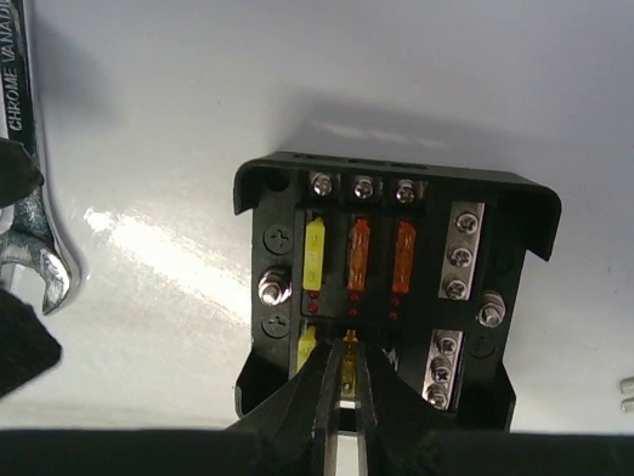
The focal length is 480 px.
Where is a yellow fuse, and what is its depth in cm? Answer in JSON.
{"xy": [313, 231], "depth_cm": 13.7}
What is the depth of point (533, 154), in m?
0.15
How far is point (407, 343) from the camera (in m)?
0.15
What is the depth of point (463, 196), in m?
0.13
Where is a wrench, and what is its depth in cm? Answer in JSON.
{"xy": [26, 234], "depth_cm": 16.8}
